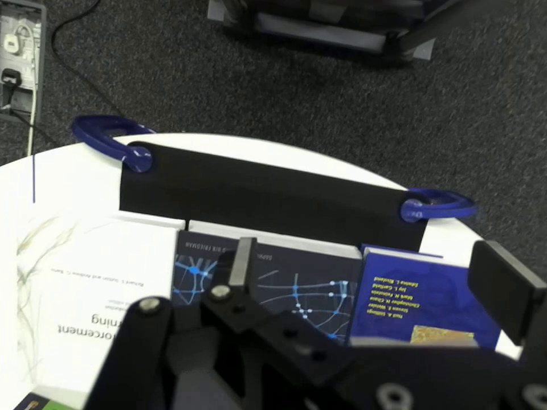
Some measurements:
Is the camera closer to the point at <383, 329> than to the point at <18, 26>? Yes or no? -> yes
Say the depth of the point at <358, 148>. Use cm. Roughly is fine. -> 120 centimetres
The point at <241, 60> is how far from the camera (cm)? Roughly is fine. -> 115 centimetres
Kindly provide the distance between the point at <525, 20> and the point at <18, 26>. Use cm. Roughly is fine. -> 150 centimetres
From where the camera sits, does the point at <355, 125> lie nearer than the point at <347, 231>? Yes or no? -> no
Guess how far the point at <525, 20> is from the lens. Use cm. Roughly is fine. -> 111 centimetres
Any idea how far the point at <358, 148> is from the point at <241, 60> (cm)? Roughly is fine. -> 44 centimetres
